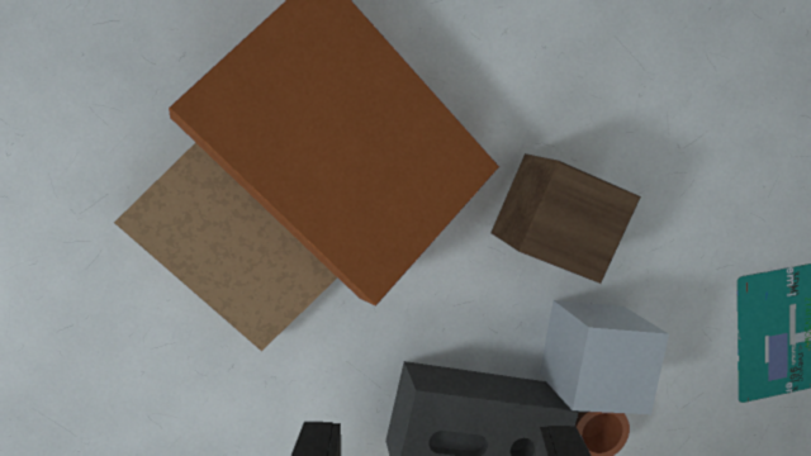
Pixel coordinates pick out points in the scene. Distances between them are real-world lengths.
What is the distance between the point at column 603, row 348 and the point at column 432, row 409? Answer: 95 mm
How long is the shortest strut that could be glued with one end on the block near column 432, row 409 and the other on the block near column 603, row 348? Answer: 4 mm
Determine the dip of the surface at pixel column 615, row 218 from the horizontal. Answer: 0°
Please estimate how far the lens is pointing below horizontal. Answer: 75°
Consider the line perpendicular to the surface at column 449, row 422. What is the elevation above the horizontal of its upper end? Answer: 90°
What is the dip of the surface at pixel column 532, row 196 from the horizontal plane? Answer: 90°
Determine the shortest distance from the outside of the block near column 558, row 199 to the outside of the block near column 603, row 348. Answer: 24 mm
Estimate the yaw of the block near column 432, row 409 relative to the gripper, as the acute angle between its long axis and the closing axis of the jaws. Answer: 11°
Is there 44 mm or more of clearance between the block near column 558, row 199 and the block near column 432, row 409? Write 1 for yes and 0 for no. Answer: 1
